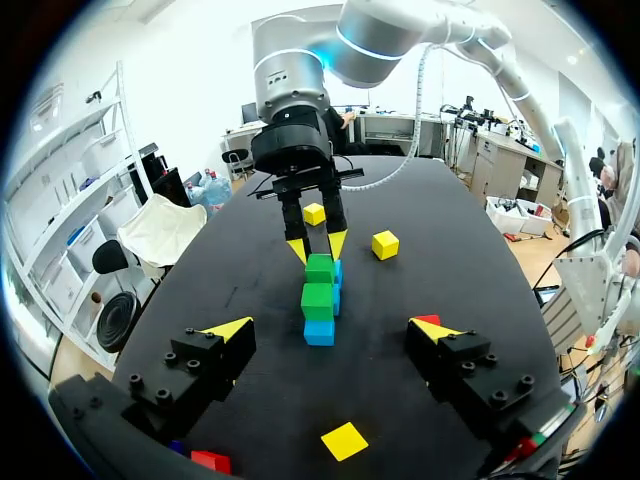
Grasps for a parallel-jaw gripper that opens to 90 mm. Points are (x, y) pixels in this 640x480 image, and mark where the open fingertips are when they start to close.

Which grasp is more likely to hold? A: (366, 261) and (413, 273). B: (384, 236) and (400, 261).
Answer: B

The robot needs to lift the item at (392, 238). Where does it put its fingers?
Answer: [[363, 245], [405, 254]]

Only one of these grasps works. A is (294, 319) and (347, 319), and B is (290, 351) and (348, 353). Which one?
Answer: A

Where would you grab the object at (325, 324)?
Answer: [[296, 316], [345, 316]]

